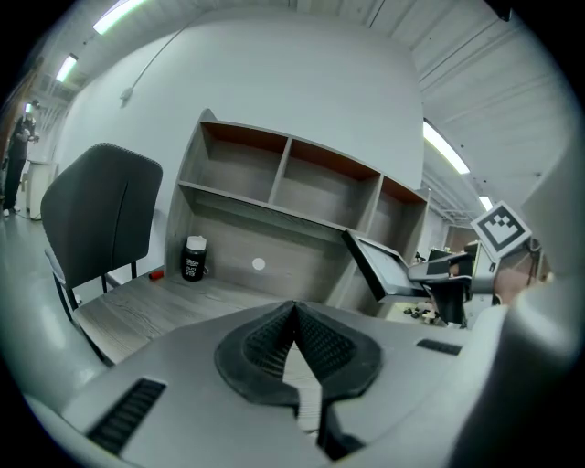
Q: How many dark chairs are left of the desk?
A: One.
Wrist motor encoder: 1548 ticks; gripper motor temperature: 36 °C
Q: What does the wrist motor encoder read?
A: The wrist motor encoder reads 1548 ticks.
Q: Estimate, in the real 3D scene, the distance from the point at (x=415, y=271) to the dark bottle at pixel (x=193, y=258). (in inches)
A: 23.3
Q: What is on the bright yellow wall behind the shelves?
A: The wall is white, not yellow.
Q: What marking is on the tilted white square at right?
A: A black-and-white blocky marker pattern.
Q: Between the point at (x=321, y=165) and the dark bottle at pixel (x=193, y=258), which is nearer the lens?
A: dark bottle at pixel (x=193, y=258)
